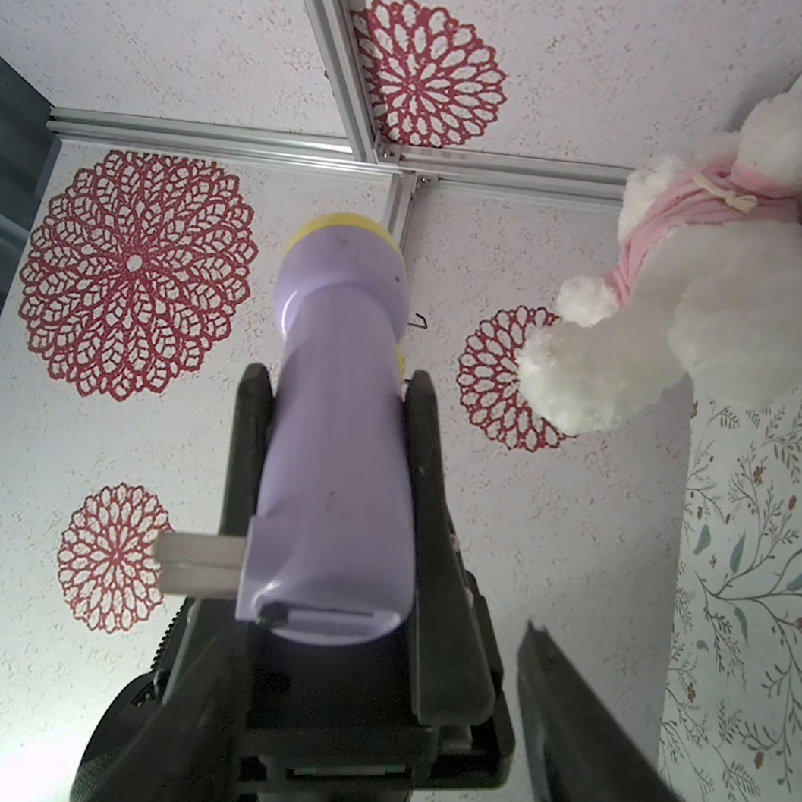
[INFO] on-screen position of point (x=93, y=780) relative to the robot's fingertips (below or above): below
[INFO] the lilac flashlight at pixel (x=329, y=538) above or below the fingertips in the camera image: above
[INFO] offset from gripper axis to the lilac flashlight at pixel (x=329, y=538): left by 1.0 cm; up by 2.1 cm
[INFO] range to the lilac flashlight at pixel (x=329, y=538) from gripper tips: 2.5 cm
